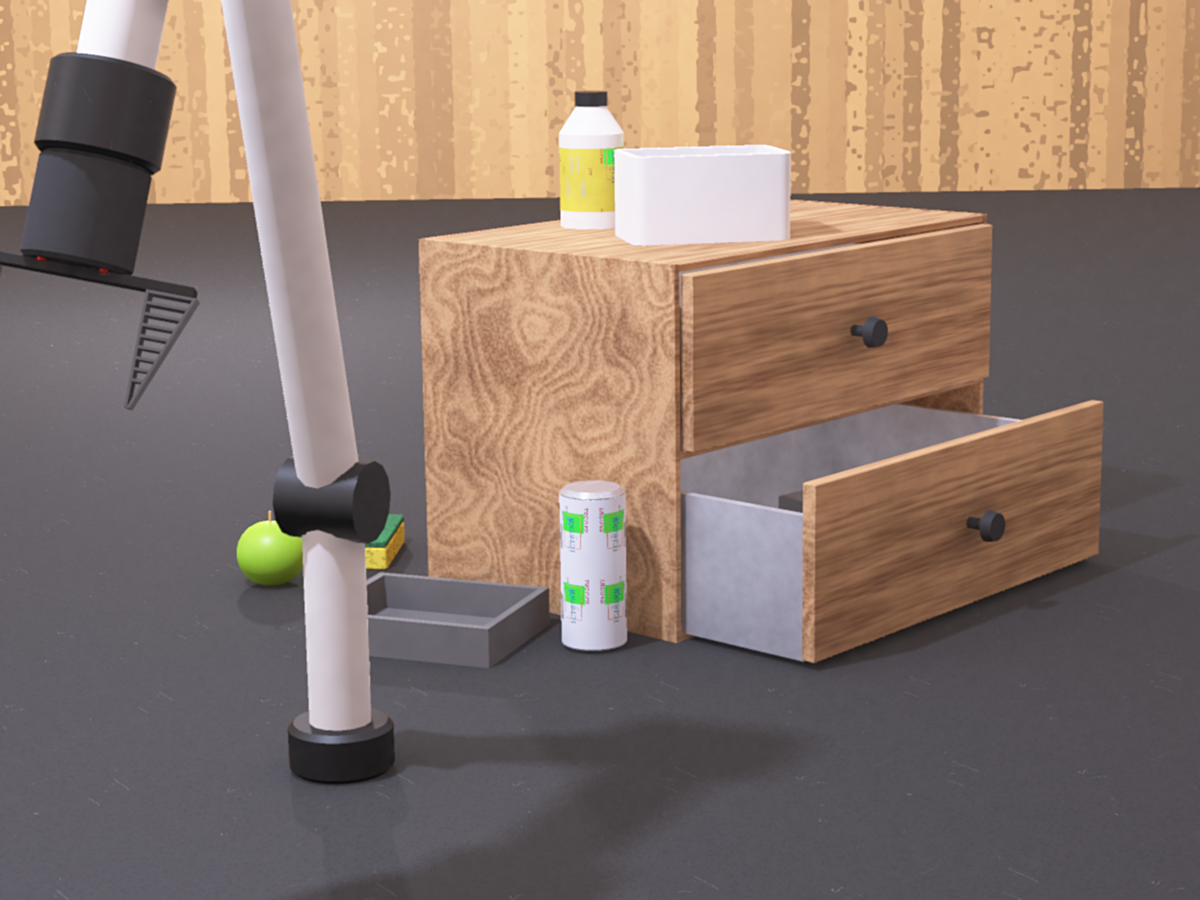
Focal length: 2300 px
Straight-line distance, the bottle at <589, 163> to the can at <593, 566>: 0.4 m.
Out of the bin at <702, 194> and the surface at <227, 741>, the one further from the camera is the bin at <702, 194>.
In camera coordinates, the surface at <1133, 184> has a depth of 5.5 m.
Relative to the surface at <340, 695>, the can at <593, 566> is further back by 0.3 m.
